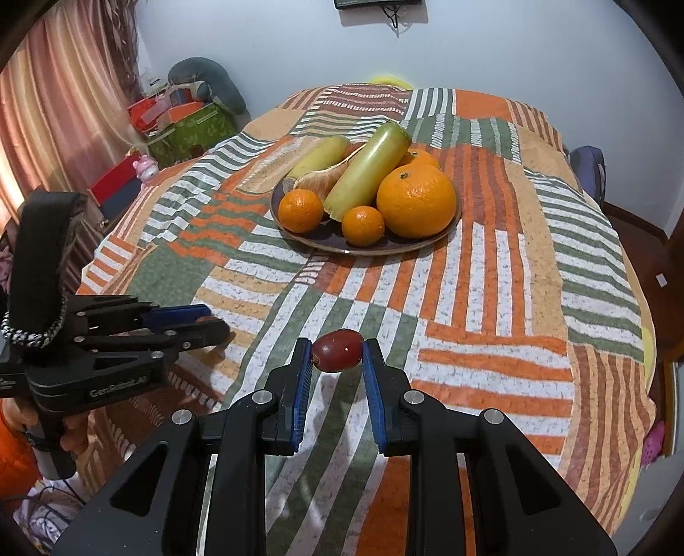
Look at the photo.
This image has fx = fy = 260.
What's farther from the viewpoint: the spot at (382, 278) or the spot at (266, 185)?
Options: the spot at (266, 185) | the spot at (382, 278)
the spot at (266, 185)

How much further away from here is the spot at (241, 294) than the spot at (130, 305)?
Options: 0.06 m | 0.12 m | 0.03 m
0.06 m

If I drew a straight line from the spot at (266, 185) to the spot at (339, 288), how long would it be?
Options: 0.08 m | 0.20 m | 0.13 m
0.20 m

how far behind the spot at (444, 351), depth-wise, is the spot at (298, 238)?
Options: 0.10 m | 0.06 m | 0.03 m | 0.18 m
0.06 m

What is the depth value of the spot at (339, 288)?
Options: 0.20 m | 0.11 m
0.20 m

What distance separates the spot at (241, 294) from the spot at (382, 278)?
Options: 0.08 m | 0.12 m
0.12 m

